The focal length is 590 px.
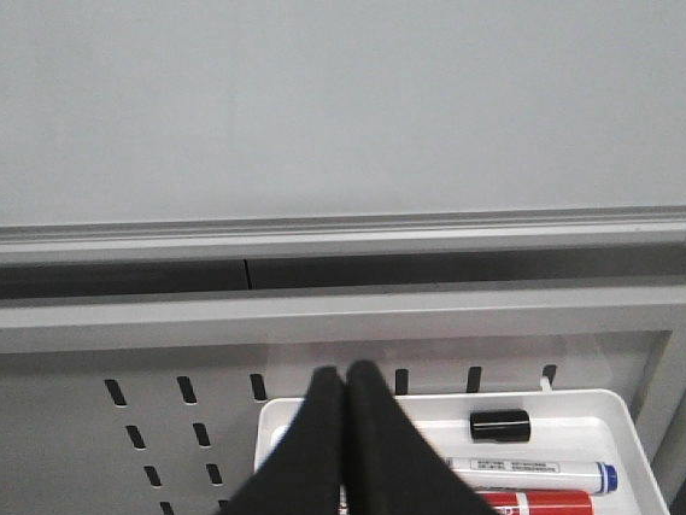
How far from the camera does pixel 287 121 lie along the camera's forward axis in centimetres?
22.3

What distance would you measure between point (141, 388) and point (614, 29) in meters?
0.285

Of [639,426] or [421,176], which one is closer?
[421,176]

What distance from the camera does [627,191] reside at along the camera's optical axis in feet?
0.800

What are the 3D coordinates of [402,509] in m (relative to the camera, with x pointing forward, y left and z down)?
(0.068, -0.007, 0.029)

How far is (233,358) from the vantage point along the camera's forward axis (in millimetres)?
315

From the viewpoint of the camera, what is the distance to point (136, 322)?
285 mm

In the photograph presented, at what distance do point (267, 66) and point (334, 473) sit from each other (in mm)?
166

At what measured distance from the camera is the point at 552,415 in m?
0.329

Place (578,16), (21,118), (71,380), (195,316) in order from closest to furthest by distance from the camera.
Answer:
1. (578,16)
2. (21,118)
3. (195,316)
4. (71,380)

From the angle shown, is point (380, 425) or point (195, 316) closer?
point (380, 425)

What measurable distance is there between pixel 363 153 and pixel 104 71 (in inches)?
3.88

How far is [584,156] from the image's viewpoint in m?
0.233

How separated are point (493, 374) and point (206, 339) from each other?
156mm

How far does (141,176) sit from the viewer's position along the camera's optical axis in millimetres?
238

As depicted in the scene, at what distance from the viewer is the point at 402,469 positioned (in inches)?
3.03

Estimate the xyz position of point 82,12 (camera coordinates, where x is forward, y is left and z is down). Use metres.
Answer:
(0.199, 0.087, -0.082)

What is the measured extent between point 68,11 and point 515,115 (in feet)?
0.530

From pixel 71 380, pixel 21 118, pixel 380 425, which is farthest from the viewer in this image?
pixel 71 380

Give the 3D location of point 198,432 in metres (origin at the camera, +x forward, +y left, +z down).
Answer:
(0.357, 0.086, 0.104)

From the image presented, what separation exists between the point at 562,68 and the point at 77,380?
0.286 m

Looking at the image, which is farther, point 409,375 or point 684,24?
point 409,375

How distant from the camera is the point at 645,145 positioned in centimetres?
23.0
